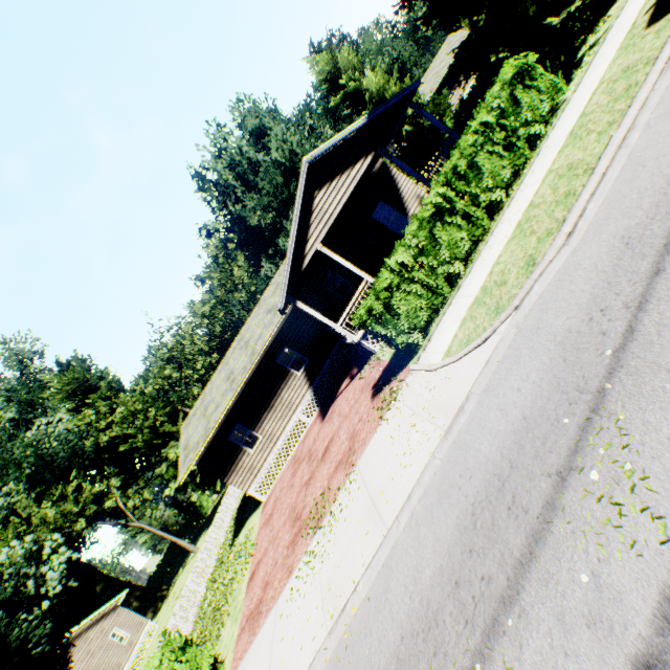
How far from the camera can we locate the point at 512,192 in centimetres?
1002

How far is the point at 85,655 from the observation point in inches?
1077

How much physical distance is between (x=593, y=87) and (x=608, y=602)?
37.5 feet

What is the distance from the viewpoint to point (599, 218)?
569cm

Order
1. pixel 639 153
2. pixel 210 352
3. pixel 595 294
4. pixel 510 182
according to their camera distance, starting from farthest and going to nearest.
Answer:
1. pixel 210 352
2. pixel 510 182
3. pixel 639 153
4. pixel 595 294

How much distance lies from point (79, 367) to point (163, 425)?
1203 centimetres

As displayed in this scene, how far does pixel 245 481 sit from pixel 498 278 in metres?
16.9

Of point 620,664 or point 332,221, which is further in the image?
point 332,221

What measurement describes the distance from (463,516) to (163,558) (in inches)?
3087

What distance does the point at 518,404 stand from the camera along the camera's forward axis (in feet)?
16.2

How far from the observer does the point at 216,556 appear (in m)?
22.6

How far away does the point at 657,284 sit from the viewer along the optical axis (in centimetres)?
396

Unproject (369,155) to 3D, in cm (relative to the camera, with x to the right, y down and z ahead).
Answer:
(145, -767, 1432)

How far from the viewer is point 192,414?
22.6 meters

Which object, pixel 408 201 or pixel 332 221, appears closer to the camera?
pixel 332 221

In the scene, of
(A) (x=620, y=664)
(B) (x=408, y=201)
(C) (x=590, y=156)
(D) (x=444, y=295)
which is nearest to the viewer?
(A) (x=620, y=664)

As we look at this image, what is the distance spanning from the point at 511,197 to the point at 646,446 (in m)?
8.54

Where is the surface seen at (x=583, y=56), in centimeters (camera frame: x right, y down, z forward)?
(830, -931, 1118)

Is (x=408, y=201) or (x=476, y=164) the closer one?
(x=476, y=164)

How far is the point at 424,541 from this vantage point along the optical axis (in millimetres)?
5121

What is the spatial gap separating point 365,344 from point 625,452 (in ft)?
36.7

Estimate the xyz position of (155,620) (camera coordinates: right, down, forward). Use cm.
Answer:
(-2105, 3345, 3928)

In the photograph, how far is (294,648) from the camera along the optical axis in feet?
22.3
